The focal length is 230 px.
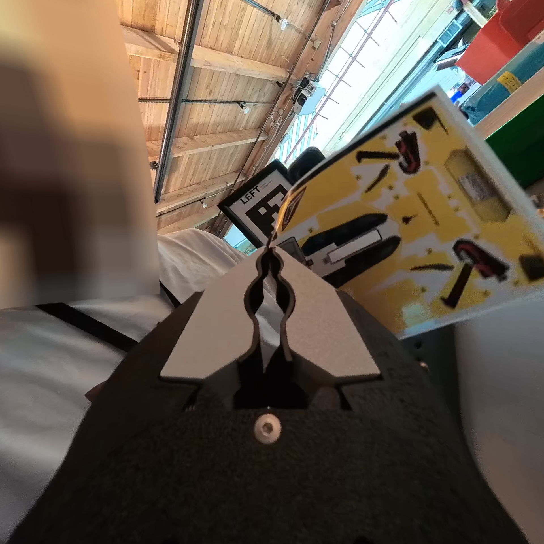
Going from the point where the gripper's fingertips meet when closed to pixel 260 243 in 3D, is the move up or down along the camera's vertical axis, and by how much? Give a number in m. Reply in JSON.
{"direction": "up", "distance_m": 0.070}

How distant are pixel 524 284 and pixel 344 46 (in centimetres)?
657.3

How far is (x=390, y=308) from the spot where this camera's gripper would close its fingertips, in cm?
8.0

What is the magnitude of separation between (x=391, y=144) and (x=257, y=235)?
561 mm

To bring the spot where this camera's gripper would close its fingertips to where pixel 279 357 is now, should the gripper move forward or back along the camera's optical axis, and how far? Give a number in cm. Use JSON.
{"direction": "forward", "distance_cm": 10.0}

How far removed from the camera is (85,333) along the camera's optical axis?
25.0cm

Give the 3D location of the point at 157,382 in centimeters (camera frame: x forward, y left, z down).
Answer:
(6.3, 3.2, 3.0)

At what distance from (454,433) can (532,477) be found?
15.7cm

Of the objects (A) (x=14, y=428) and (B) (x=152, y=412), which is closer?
(B) (x=152, y=412)

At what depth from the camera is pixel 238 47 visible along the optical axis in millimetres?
3268

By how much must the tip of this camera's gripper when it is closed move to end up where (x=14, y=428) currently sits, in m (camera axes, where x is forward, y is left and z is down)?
(0.034, 0.209, 0.143)

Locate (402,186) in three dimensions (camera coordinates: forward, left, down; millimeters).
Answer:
(129, -73, -48)

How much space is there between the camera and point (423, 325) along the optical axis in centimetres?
12.6

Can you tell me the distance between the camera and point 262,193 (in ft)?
2.281

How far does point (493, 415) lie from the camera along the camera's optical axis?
167 millimetres

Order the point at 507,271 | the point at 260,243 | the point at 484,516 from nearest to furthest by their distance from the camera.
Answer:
the point at 484,516 < the point at 507,271 < the point at 260,243

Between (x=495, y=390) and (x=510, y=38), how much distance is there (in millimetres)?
1347

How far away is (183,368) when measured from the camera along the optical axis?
6.6 centimetres

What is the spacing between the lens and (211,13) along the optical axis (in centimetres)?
263.3

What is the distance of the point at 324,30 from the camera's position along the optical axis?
158.72 inches

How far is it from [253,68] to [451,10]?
4115 millimetres

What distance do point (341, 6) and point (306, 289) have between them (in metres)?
5.825

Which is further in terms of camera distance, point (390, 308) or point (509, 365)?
point (509, 365)

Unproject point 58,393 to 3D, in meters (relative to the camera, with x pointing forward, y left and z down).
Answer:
(0.210, 0.196, 0.112)

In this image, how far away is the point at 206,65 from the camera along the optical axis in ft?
9.012

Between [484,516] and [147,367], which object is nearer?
[484,516]

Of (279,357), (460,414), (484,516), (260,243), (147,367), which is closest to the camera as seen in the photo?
(484,516)
